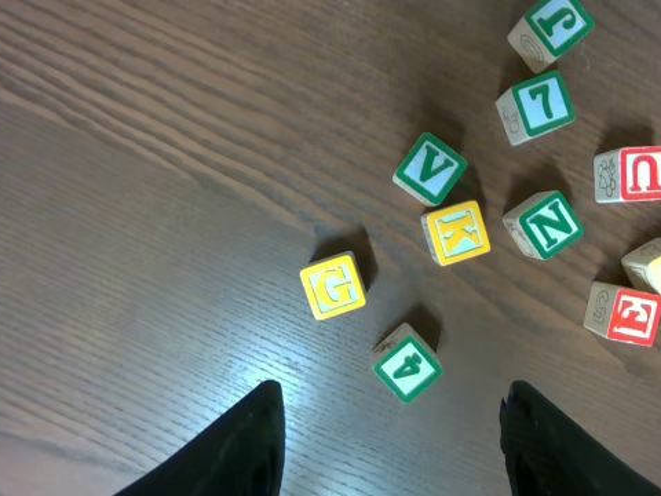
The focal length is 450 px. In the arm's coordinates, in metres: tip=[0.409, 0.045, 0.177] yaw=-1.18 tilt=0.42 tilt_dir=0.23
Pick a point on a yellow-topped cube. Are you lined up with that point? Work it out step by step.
Yellow-topped cube: pixel (329, 277)
Where the gripper would land: (368, 297)
Error right in the image: about -0.021 m
Error up in the image: about 0.011 m
Image right, in the arm's axes = (cos(yaw), sin(yaw)) = (cos(-1.18), sin(-1.18)) = (0.381, -0.925)
Image up, in the arm's axes = (-sin(yaw), cos(yaw)) = (0.925, 0.381)
Move = error right * image right + error up * image up = -0.021 * (0.381, -0.925) + 0.011 * (0.925, 0.381) = (0.002, 0.024) m
Target = tip + move = (0.409, 0.045) + (0.002, 0.024) = (0.411, 0.069) m
Length of the move = sqrt(0.002^2 + 0.024^2) = 0.024 m
Lined up (within 0.02 m)? 0.024 >= 0.02, so no
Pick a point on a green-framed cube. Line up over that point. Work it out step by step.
Green-framed cube: pixel (431, 170)
Where the gripper would land: (368, 297)
Error right in the image: about 0.034 m
Error up in the image: about 0.070 m
Image right, in the arm's axes = (cos(yaw), sin(yaw)) = (cos(-1.18), sin(-1.18)) = (0.381, -0.925)
Image up, in the arm's axes = (-sin(yaw), cos(yaw)) = (0.925, 0.381)
Move = error right * image right + error up * image up = 0.034 * (0.381, -0.925) + 0.070 * (0.925, 0.381) = (0.078, -0.005) m
Target = tip + move = (0.409, 0.045) + (0.078, -0.005) = (0.487, 0.040) m
Length of the move = sqrt(0.078^2 + (-0.005)^2) = 0.078 m
Lined up before moving (within 0.02 m)? 0.078 >= 0.02, so no
